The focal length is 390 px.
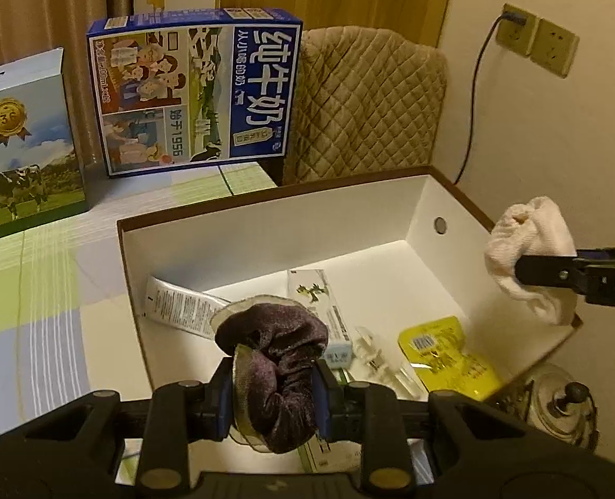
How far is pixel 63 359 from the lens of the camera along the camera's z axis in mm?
313

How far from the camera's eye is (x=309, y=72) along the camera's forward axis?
573 millimetres

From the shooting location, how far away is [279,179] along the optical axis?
667 mm

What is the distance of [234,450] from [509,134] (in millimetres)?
736

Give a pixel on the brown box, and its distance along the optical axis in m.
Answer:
(422,202), 0.457 m

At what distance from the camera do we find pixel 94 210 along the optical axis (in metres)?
0.47

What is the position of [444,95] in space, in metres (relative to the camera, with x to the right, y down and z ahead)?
(0.309, -0.346, 0.791)

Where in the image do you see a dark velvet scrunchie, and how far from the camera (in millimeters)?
(273,359), 139 millimeters

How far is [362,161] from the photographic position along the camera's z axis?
76.9cm

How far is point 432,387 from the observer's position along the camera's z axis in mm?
344

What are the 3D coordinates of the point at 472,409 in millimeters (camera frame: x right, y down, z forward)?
(41, 38, 84)

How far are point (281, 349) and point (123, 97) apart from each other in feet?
1.46

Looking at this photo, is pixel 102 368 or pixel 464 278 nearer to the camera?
pixel 102 368

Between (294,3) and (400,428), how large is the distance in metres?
0.64

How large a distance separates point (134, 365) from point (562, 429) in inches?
24.85

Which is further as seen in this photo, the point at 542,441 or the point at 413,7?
the point at 413,7

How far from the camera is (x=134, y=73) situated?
0.42 meters

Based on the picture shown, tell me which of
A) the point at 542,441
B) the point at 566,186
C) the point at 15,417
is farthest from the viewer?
the point at 566,186

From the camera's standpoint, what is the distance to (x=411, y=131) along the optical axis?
78.8 cm
